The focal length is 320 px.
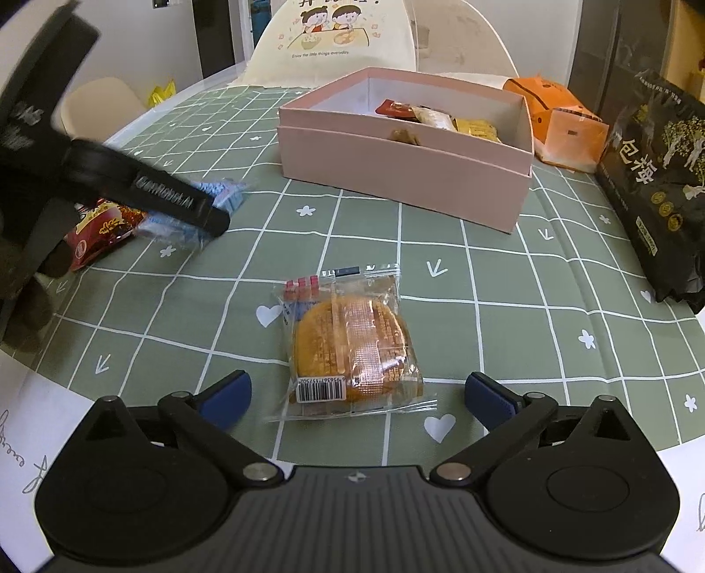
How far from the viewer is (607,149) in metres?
0.27

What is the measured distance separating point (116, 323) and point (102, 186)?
10.0 cm

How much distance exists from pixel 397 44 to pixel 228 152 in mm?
346

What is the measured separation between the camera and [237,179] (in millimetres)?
274

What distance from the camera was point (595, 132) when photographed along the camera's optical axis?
26.8 centimetres

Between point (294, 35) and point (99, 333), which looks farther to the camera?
point (294, 35)

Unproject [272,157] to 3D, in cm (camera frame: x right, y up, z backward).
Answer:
(-8.2, 13.6, -29.4)

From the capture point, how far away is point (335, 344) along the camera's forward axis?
130 millimetres

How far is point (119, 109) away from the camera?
0.88 m

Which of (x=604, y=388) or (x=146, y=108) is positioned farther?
(x=146, y=108)

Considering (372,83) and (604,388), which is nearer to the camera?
(604,388)

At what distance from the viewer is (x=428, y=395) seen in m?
0.15

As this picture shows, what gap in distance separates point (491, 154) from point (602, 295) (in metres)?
0.12

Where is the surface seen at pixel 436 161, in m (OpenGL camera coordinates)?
(0.054, 0.092, -0.205)

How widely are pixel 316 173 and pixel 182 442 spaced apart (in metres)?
0.23

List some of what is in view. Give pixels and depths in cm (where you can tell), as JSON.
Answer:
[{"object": "orange carton", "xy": [560, 118], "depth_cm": 26.8}, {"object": "cream tote", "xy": [334, 39], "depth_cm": 45.0}, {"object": "black bag", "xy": [651, 185]}, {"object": "pink box", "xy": [396, 172], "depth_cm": 22.5}]

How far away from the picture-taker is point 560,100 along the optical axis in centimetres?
27.1

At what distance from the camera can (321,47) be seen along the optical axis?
1.509ft
